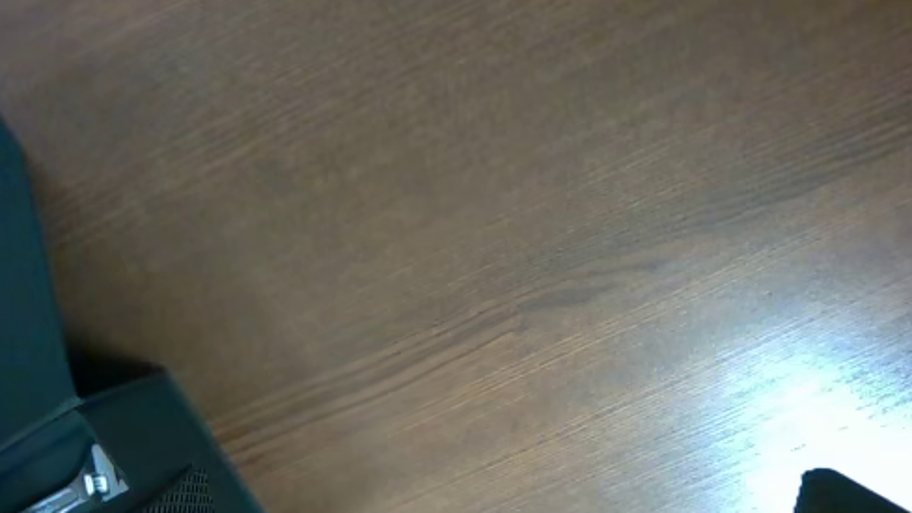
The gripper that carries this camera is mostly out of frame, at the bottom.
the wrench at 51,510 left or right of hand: left
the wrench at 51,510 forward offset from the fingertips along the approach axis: 222 mm
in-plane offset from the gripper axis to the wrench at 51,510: left 299 mm, then down 233 mm
